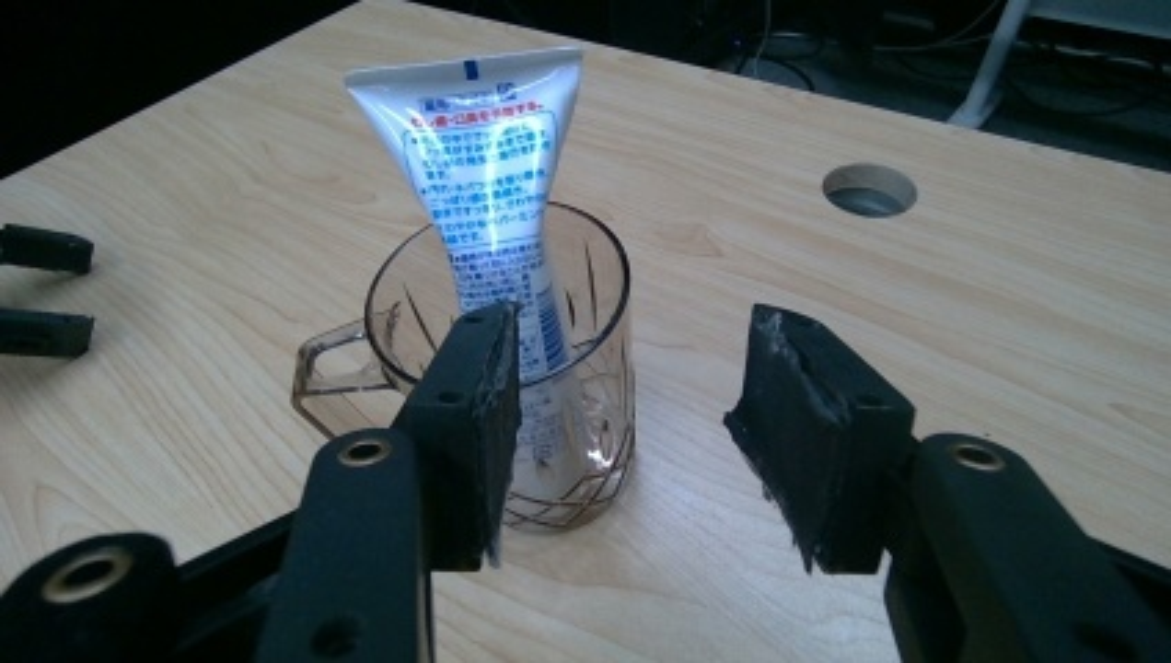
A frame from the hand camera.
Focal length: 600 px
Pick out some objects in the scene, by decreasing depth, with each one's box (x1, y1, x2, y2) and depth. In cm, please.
1. clear glass mug: [293, 202, 635, 530], 19.1 cm
2. white toothpaste tube: [345, 47, 586, 500], 15.9 cm

